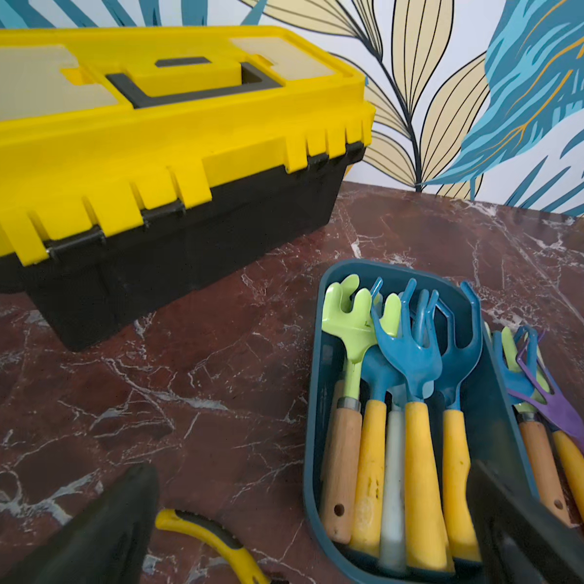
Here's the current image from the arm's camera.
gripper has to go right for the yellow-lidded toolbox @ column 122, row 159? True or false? False.
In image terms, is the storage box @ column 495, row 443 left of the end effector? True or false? False.
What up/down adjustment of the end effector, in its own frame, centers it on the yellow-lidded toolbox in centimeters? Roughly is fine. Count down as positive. -6
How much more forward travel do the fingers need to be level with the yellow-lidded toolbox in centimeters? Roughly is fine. 15
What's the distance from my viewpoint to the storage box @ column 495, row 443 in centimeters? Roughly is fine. 27
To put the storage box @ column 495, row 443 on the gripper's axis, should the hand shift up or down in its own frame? down
